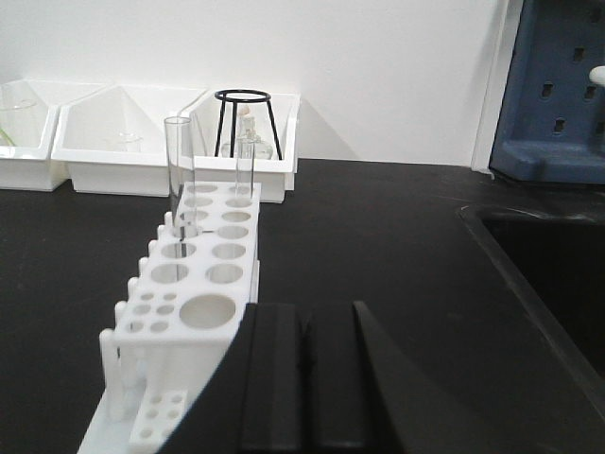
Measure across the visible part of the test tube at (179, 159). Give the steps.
Real size: about 8.6 cm
Opposite edges: (176, 116), (187, 237)
Apparent size = sqrt((187 - 176)^2 + (237 - 116)^2) = 121 px
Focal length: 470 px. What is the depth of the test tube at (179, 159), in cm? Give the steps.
Distance from the camera = focal length * real size / apparent size = 470 * 8.6 / 121 = 33.4 cm
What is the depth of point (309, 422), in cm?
7.4
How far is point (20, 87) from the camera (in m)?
0.760
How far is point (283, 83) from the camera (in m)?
0.789
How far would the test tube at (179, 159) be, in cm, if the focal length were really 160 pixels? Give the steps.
Distance from the camera = focal length * real size / apparent size = 160 * 8.6 / 121 = 11.4 cm
